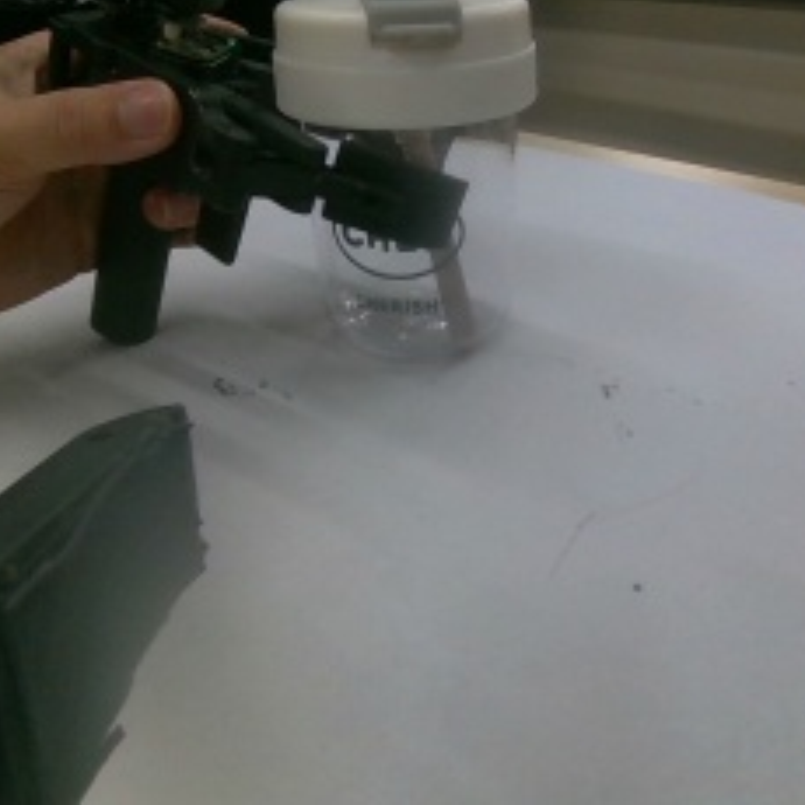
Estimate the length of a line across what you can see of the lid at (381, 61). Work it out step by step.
Real span ≈ 7.6 cm
Edge pixels: (274, 65), (532, 56)
Span in the image = √((532 − 274)² + (65 − 56)²) = 258 px
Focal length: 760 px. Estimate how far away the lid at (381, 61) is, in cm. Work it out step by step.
Depth = focal length × real span / span in the image = 760 × 7.6 / 258 = 22.4 cm
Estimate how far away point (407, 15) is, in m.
0.203
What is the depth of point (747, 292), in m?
0.319
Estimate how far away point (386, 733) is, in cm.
15.2
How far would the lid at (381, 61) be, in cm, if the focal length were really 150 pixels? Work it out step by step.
Depth = focal length × real span / span in the image = 150 × 7.6 / 258 = 4.4 cm
